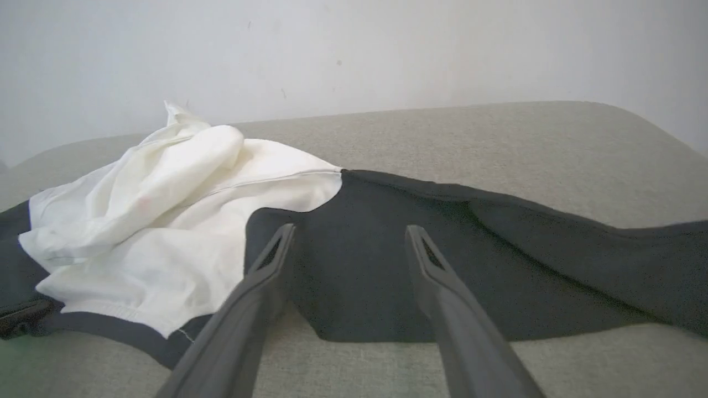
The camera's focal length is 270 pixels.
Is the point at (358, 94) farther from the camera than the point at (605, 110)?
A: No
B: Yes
B
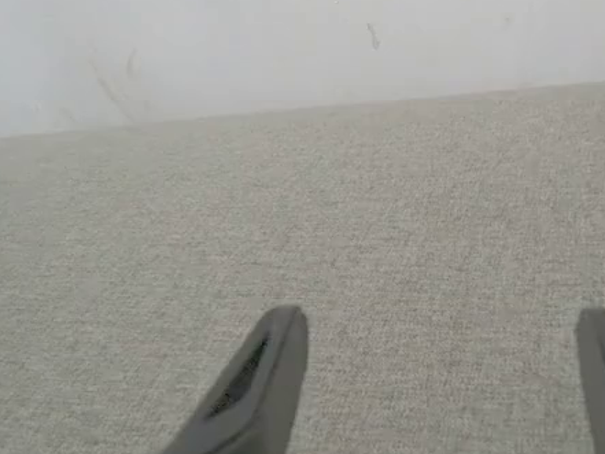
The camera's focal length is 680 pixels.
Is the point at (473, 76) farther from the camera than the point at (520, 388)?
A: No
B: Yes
B
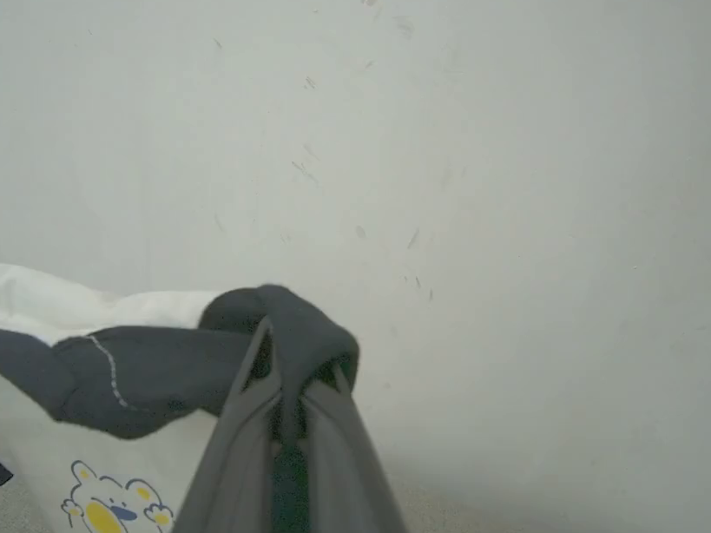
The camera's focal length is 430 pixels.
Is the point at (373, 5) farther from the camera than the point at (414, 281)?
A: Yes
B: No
B
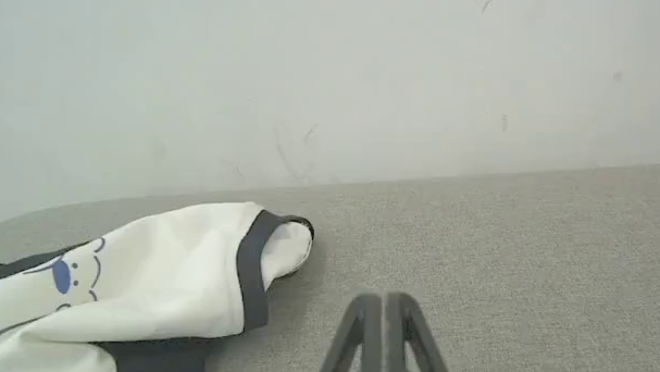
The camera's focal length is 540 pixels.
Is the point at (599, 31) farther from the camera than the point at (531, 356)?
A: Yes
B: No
A
